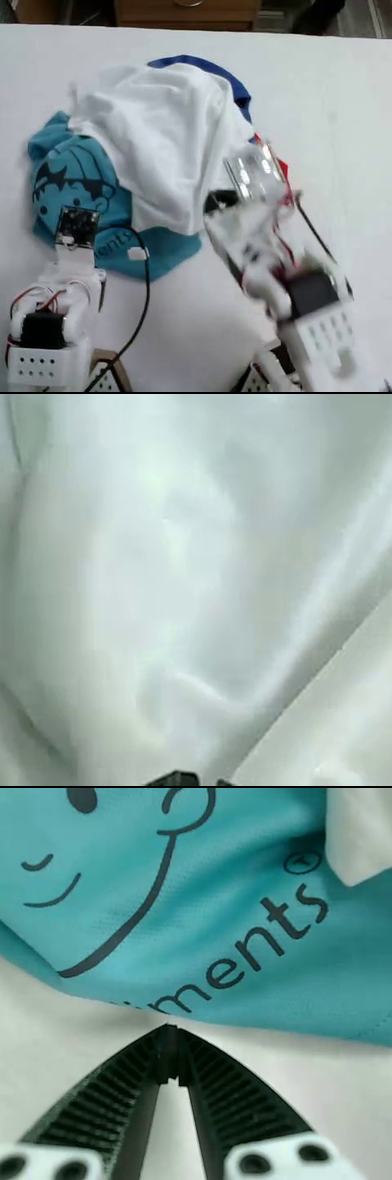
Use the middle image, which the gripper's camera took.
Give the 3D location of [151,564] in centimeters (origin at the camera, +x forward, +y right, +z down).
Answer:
(22.4, -1.2, -0.7)

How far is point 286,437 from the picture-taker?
25.1 centimetres

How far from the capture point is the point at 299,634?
0.711 feet

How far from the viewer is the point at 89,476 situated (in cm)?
22.8

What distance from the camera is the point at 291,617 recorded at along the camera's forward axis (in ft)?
0.716

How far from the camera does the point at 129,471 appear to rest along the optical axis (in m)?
0.235

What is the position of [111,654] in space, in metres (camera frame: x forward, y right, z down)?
(0.207, -0.021, 0.016)

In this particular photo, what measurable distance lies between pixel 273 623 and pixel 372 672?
30 millimetres

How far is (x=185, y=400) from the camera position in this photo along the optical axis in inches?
10.14

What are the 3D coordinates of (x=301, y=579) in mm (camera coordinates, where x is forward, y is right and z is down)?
(224, 28, -3)

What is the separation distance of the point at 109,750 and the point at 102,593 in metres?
0.041

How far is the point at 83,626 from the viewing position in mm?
209

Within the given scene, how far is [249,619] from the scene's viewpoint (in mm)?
221

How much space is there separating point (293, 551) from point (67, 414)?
0.073 metres

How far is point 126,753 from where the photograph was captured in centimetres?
19.8

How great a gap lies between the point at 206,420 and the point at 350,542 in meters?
0.060

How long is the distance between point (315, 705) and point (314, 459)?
7.9 cm
